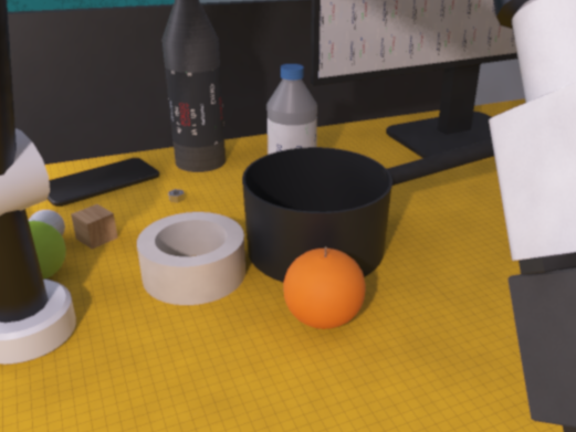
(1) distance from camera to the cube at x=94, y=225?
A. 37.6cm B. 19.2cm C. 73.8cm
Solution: C.
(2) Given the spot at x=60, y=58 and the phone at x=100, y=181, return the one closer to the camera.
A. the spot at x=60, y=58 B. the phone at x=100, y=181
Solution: B.
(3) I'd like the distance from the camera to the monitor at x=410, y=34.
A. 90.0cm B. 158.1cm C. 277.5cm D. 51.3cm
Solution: A.
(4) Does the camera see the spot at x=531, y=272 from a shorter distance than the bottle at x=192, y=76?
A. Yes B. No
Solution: A.
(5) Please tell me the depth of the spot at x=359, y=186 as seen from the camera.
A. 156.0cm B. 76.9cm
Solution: B.
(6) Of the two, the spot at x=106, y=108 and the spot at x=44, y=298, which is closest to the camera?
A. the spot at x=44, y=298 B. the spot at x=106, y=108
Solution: A.
